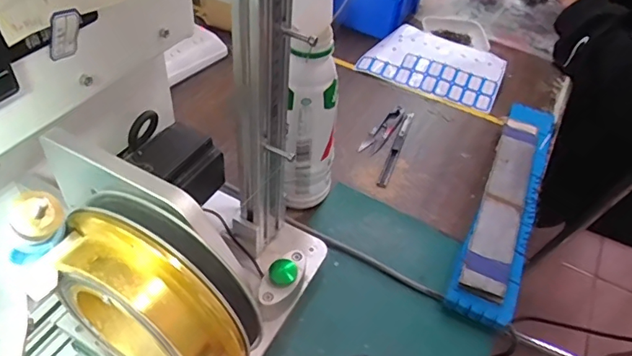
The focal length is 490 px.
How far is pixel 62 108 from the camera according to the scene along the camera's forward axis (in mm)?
292

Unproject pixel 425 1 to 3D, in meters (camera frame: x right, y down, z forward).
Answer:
(0.190, -0.304, 0.844)

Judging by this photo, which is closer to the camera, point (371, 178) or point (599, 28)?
point (371, 178)

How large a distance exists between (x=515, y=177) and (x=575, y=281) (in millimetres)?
943

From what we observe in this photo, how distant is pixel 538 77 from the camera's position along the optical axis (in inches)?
28.48

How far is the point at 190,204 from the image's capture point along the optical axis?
9.44 inches

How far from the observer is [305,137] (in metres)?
0.444

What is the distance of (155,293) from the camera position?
8.78 inches

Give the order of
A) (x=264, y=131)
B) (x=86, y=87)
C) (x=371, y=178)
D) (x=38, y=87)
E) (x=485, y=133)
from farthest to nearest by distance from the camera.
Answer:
(x=485, y=133)
(x=371, y=178)
(x=264, y=131)
(x=86, y=87)
(x=38, y=87)

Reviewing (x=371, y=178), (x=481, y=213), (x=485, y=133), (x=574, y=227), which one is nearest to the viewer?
(x=481, y=213)

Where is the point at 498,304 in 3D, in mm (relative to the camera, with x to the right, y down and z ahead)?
(162, 112, 434)

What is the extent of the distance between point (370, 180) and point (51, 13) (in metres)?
0.372

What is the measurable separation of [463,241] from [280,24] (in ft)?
1.012

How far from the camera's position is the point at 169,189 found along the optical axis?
0.793ft

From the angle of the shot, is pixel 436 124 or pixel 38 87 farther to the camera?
pixel 436 124

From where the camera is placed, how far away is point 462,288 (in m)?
0.441

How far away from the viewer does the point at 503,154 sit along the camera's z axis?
56.9 centimetres

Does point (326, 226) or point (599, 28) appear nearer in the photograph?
point (326, 226)

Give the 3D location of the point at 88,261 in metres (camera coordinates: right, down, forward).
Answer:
(-0.106, 0.039, 0.227)

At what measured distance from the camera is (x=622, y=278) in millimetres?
1236

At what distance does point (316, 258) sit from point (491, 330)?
167 mm

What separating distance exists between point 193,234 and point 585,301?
1396 millimetres

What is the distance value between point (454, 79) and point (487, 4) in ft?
0.826
